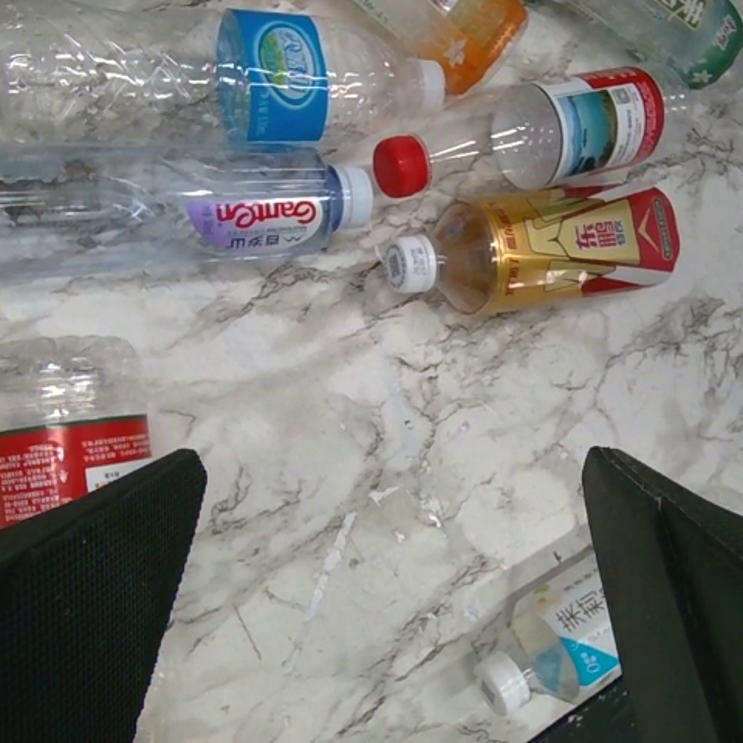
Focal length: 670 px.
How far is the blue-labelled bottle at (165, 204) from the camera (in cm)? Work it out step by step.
Actual size ≈ 5.9 cm
Opposite edges: (164, 145), (168, 269)
Size in pixels = sqrt((168 - 164)^2 + (269 - 145)^2) = 124 px
Depth = focal length * actual size / size in pixels = 670 * 5.9 / 124 = 31.9 cm
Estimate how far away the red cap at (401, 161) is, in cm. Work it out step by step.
Actual size ≈ 3.2 cm
Opposite edges: (401, 135), (401, 197)
Size in pixels = 197 - 135 = 62 px
Depth = focal length * actual size / size in pixels = 670 * 3.2 / 62 = 34.6 cm
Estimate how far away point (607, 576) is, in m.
0.135
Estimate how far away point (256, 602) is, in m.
0.341
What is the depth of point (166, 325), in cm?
33.5
